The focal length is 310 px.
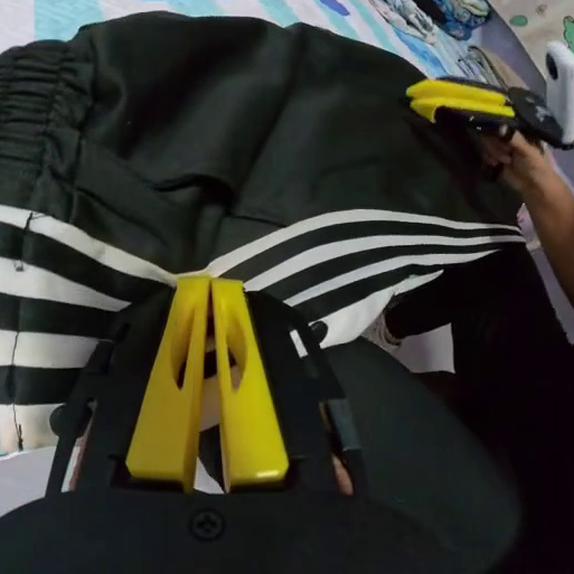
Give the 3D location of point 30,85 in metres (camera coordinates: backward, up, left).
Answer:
(-0.101, 0.103, 0.121)

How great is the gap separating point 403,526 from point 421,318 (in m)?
0.927

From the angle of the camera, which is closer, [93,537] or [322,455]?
[93,537]

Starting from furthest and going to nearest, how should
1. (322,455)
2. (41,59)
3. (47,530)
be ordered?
(41,59), (322,455), (47,530)

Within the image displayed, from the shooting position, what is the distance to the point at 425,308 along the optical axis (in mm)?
862

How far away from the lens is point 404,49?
0.620 metres

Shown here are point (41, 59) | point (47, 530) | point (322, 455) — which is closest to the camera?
point (47, 530)

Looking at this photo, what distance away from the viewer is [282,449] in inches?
2.64

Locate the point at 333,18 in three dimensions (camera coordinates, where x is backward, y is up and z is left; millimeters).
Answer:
(-466, 494, -117)

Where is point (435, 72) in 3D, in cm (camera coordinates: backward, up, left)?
(-70.8, 56.8, -43.8)

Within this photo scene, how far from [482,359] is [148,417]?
65.9cm

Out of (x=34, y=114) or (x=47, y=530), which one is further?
(x=34, y=114)

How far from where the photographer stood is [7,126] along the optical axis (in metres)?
0.098

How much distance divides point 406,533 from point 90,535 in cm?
5.9

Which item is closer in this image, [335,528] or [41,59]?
[335,528]

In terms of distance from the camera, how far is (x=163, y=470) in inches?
2.25

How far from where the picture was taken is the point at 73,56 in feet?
0.372

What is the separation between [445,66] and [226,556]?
1.200 metres

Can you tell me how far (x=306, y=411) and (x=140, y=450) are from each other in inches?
1.62

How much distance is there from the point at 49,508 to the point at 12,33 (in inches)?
13.09

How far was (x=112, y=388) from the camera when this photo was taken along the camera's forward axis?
0.070m

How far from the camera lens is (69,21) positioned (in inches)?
6.96

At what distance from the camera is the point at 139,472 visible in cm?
5.6
